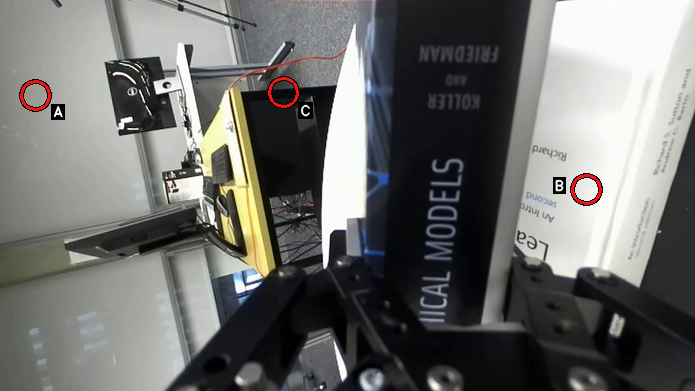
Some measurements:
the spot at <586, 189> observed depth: 19.5 centimetres
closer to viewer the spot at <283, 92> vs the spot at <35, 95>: the spot at <283, 92>
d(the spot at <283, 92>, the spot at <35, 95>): 293.5 centimetres
